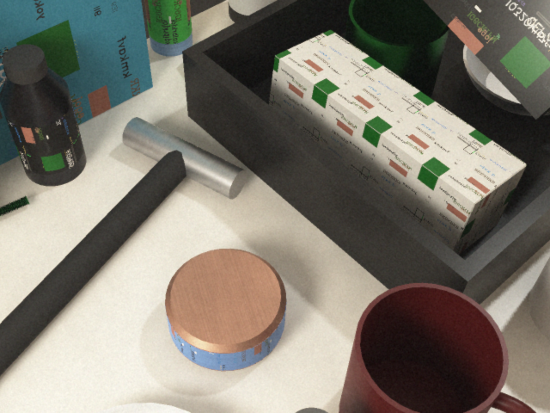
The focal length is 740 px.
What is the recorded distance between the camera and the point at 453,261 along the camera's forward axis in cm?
49.2

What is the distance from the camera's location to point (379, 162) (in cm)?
57.6

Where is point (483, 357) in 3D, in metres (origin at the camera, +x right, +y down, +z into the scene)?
(0.128, 0.092, 0.456)

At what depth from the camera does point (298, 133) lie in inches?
22.08

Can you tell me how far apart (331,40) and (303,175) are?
5.36 inches

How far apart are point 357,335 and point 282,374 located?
0.359 feet

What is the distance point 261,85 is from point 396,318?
11.90 inches

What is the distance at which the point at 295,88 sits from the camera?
2.010ft

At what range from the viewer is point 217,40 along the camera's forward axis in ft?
2.052

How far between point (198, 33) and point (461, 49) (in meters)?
0.263

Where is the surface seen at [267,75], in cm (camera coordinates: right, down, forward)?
(-0.7, -12.4, 70.2)

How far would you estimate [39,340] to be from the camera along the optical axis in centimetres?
53.1

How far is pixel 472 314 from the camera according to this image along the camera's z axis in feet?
1.474

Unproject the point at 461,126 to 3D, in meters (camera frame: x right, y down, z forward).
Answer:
(0.144, -0.062, 0.576)

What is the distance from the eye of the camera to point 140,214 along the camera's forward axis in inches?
22.82

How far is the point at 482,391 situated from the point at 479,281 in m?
0.079

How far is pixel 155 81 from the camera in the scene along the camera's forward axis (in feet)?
2.304

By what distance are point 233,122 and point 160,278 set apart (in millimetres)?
143
